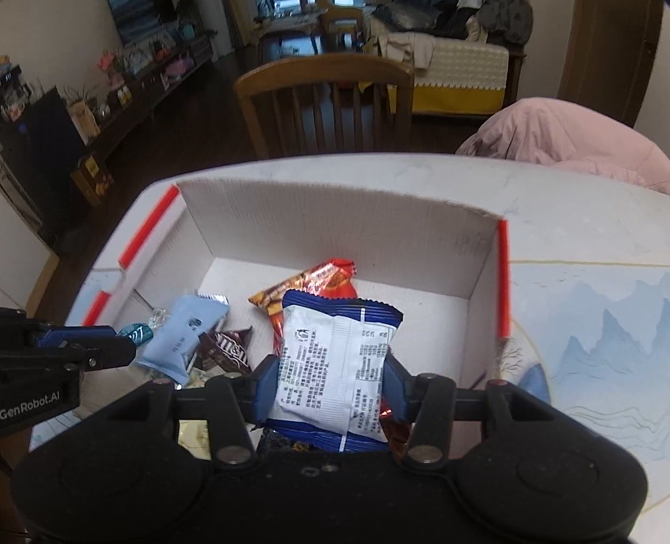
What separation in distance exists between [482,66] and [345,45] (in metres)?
2.557

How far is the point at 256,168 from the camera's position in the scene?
0.446 m

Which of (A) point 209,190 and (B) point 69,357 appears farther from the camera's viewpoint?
(A) point 209,190

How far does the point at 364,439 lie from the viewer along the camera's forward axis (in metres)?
0.124

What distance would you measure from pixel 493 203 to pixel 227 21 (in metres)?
4.713

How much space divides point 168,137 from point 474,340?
264.9 cm

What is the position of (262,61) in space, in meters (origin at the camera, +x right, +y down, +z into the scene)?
(-0.810, -2.398, 3.054)

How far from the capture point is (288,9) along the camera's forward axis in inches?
119.76

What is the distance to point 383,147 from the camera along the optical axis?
174.9 cm

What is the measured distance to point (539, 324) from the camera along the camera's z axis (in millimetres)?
264

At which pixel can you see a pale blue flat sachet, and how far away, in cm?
(181, 338), 24.6 cm

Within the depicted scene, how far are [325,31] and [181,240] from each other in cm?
422.8

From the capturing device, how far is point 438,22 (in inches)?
61.56

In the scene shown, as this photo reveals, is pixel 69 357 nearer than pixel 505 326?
Yes

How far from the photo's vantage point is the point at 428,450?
57 mm

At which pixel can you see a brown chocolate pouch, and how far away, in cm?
[227, 351], 23.6 cm

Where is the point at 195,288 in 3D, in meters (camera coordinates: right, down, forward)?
(-0.147, 0.016, 0.321)

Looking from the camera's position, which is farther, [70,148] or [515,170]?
[70,148]

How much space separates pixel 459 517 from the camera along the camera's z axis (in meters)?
0.038

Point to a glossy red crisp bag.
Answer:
(312, 285)
